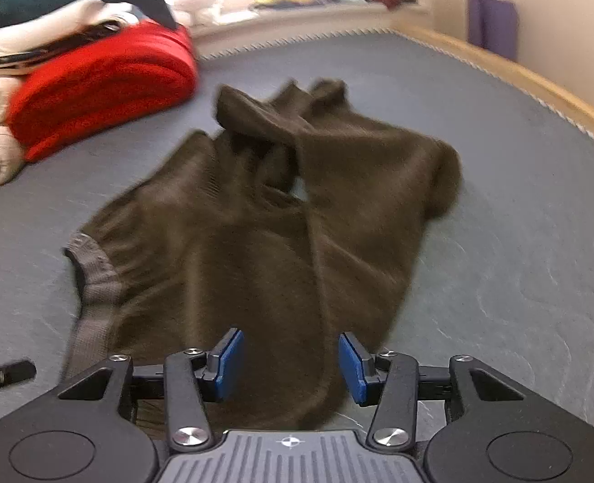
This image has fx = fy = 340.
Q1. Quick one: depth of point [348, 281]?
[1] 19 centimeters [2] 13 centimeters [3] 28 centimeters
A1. [3] 28 centimeters

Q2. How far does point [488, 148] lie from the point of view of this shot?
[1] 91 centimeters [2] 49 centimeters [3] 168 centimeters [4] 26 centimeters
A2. [2] 49 centimeters

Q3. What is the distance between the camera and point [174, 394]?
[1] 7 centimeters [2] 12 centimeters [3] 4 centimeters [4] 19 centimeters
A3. [1] 7 centimeters

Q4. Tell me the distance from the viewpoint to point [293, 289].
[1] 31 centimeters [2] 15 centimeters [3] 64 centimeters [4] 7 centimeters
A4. [1] 31 centimeters

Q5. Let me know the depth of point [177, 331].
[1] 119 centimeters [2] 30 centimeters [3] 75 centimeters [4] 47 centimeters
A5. [2] 30 centimeters

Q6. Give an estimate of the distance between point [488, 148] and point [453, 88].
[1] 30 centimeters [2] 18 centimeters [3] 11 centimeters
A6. [1] 30 centimeters

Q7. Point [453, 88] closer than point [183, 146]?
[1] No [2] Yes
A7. [1] No

